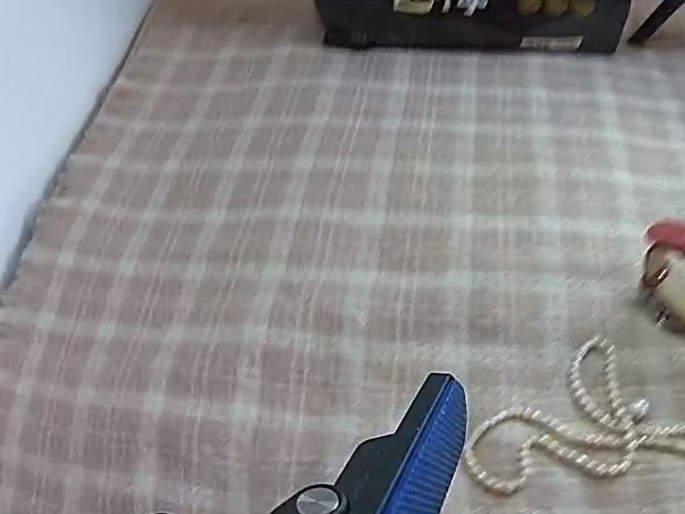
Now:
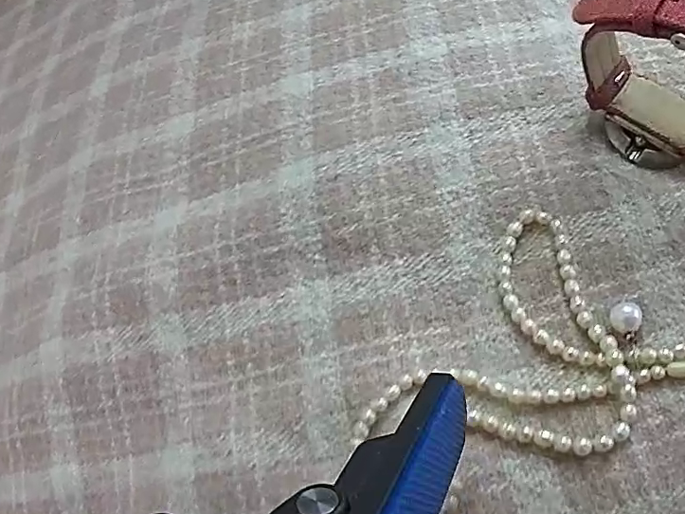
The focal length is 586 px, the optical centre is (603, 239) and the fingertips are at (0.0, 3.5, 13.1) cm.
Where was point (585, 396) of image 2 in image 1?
[606, 445]
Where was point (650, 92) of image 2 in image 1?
[678, 286]
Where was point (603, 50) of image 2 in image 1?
[658, 256]
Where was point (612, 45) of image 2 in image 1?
[663, 255]
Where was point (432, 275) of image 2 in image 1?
[532, 361]
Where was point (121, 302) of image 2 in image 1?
[324, 318]
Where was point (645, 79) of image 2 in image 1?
[677, 278]
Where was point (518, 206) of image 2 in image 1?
[589, 334]
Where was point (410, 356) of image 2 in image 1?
[513, 402]
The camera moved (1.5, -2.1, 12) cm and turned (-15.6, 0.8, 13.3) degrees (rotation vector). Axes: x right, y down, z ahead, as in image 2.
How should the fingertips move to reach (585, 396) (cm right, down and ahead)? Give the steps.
Same point in image 1: (606, 445)
Lens distortion: small
Without the rotation = (606, 445) rotated by (15.6, -0.8, -13.3) degrees = (625, 274)
Disparity in y = 274 - 396 = -122 px
Pixels from centre = 274 - 239 = 35 px
Depth = (focal length × move down - pixels from centre × move ahead) / disparity = (586 × (-2.1) - 35 × 12) / (-122) = (-1230.6 - 420) / (-122) = -1650.6 / (-122) = 13.5 cm
Right of the camera = (x - centre x) × depth / focal length = (585 - 603) × 13.5 / 586 = -0.4 cm
Down from the camera = (y - centre y) × depth / focal length = (396 - 239) × 13.5 / 586 = 3.6 cm
From the fingertips = (right, down, depth) - fingertips = (-0.4, 3.6, 13.5) - (0.0, 3.5, 13.1) = (-0.4, 0.1, 0.4) cm
Between the fingers? yes
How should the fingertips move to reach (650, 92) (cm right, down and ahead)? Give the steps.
Same point in image 1: (678, 286)
Lens distortion: too large to triangulate
Estimated depth ≈ 18.0 cm
Right of the camera = (x - centre x) × depth / focal length = (650 - 603) × 18.0 / 586 = 1.4 cm
Down from the camera = (y - centre y) × depth / focal length = (92 - 239) × 18.0 / 586 = -4.5 cm
From the fingertips = (right, down, depth) - fingertips = (1.4, -4.5, 18.0) - (0.0, 3.5, 13.1) = (1.4, -8.0, 4.9) cm
Between the fingers? no
